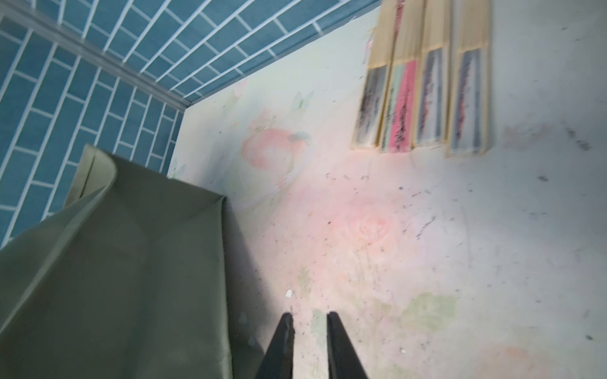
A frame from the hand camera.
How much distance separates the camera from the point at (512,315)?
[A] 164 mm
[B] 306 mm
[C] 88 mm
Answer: [A]
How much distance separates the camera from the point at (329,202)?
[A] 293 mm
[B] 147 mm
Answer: [A]
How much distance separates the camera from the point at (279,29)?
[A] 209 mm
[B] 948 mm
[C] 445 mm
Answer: [C]
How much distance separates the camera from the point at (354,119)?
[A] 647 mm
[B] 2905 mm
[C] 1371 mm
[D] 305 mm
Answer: [D]
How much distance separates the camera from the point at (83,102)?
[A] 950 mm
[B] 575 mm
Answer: [B]
